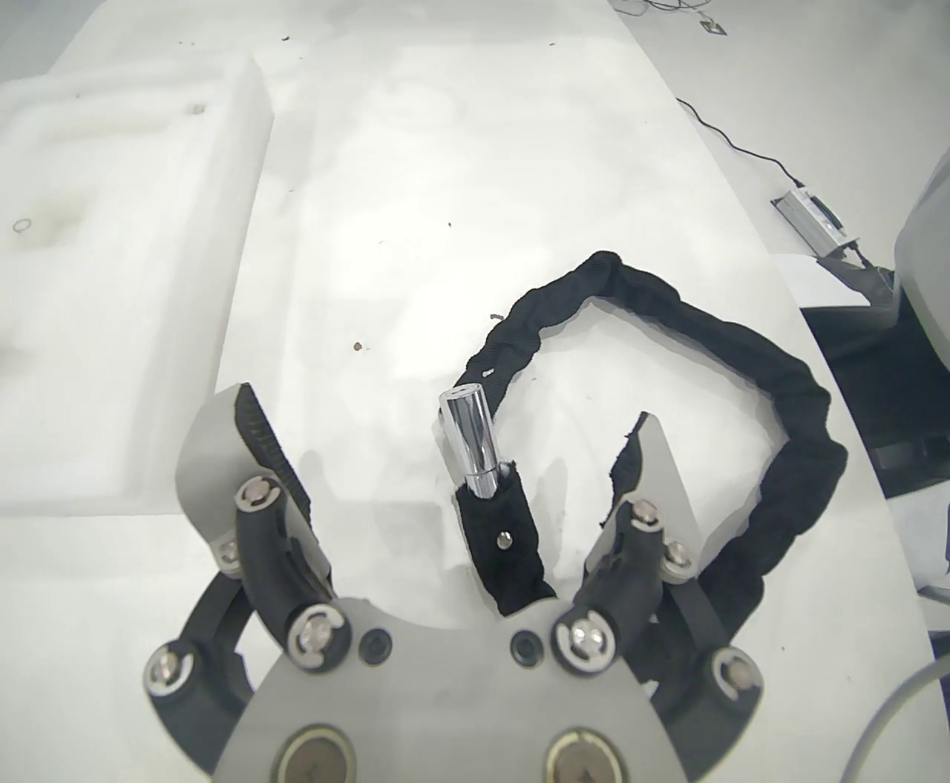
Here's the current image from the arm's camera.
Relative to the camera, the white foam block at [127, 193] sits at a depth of 19.1 centimetres.
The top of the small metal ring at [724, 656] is 10.3 centimetres above the tabletop.
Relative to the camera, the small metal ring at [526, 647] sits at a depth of 6.0 centimetres.
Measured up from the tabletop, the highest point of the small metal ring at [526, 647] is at 10.5 centimetres.
